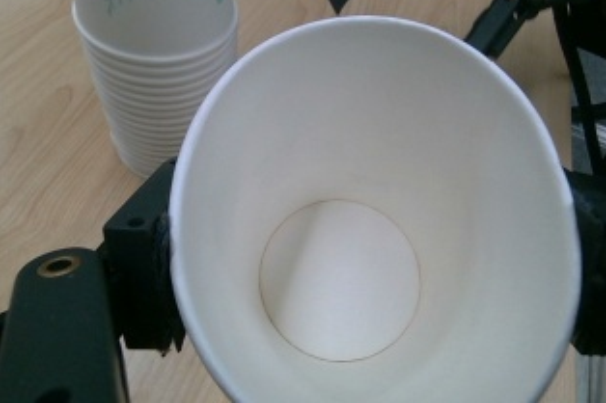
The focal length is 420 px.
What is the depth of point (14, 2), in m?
0.314
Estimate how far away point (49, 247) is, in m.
0.215
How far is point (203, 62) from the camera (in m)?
0.188
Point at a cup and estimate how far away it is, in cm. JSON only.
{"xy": [367, 134], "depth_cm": 10.4}
